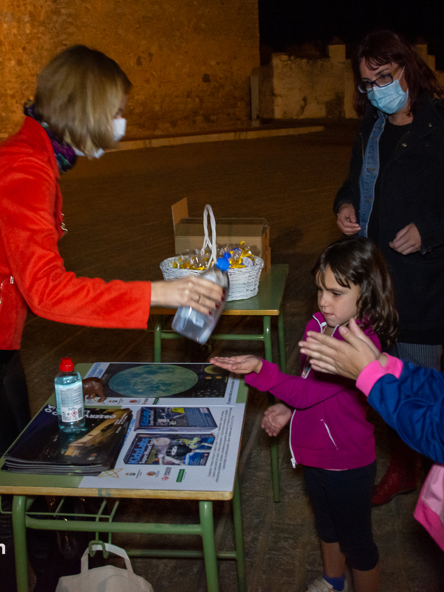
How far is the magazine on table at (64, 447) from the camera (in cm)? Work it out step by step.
Edges: (4, 468), (131, 410)
True span ≈ 35.1 cm
Span in the image = √((131 - 4)² + (468 - 410)²) = 140 px
Focal length ≈ 650 px
Distance = focal length · true span / span in the image = 650 · 35.1 / 140 = 163.0 cm
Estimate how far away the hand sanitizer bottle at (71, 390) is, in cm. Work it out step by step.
Edges: (66, 357), (72, 432)
True span ≈ 19.9 cm
Span in the image = √((72 - 66)² + (432 - 357)²) = 75 px
Distance = focal length · true span / span in the image = 650 · 19.9 / 75 = 172.5 cm
